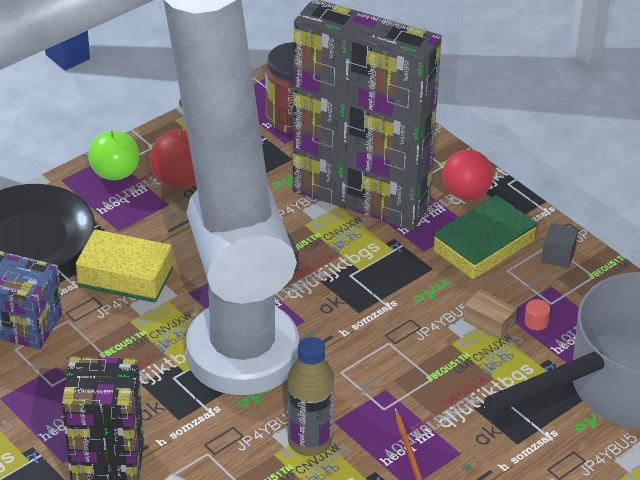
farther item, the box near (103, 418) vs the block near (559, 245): block
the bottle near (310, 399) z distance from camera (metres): 2.12
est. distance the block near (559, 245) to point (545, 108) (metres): 1.29
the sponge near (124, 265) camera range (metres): 2.35
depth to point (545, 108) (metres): 3.66
